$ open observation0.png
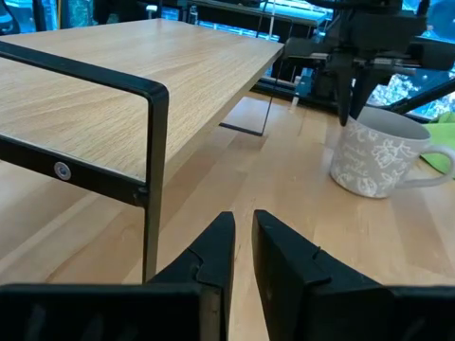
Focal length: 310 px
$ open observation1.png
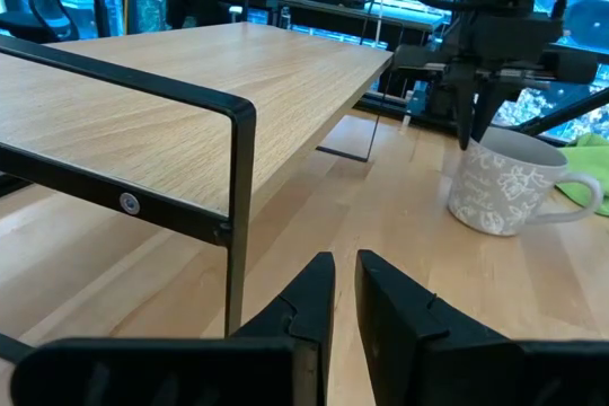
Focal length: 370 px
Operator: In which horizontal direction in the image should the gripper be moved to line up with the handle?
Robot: Right
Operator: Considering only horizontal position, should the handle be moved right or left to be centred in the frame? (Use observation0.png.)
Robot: Left
